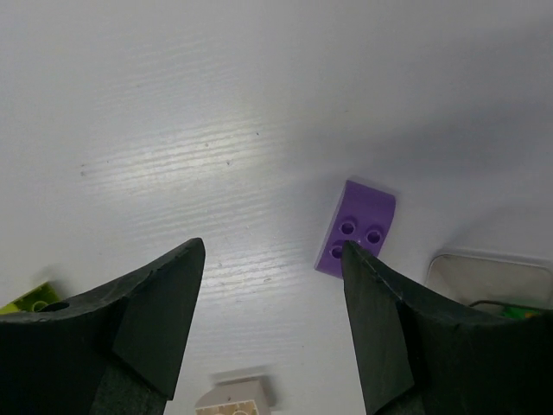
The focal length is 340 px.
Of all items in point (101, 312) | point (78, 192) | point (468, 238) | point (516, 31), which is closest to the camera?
point (101, 312)

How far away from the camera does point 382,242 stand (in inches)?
7.95

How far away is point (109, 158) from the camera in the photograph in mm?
226

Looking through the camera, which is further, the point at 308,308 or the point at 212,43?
the point at 308,308

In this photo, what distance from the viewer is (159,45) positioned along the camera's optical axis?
205 millimetres

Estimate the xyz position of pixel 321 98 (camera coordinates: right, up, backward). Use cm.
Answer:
(2.3, 6.3, -20.2)

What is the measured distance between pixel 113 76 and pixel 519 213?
0.870 feet

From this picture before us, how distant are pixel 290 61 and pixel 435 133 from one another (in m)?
0.10

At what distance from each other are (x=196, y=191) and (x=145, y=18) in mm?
108

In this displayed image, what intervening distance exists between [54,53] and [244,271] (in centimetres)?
18.6

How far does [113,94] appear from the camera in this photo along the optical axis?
0.706ft

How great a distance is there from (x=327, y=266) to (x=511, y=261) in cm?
11.6

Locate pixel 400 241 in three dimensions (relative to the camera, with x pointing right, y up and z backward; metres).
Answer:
(0.075, -0.023, -0.217)

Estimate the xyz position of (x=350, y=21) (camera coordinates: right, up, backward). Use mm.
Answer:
(38, 104, -190)

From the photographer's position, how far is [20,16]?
21.0 cm

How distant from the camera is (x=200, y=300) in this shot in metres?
0.24

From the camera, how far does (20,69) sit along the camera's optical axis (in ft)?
0.72

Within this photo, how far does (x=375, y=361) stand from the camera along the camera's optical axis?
93mm

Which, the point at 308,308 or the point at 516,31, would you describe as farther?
the point at 308,308

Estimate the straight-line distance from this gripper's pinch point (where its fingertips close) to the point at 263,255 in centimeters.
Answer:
8.3

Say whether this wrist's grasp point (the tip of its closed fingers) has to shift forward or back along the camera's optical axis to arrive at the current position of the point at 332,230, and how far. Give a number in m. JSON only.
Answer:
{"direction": "forward", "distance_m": 0.053}

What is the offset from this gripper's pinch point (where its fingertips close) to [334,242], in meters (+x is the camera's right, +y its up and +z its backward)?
(0.038, -0.005, -0.065)

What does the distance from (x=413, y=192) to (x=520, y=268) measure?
0.276ft

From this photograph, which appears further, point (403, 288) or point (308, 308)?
point (308, 308)

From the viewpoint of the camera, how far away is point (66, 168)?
23.2cm

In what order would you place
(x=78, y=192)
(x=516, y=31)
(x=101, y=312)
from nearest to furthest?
(x=101, y=312)
(x=516, y=31)
(x=78, y=192)

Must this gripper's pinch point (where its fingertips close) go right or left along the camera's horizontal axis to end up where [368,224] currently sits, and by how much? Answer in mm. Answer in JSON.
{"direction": "right", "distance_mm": 55}
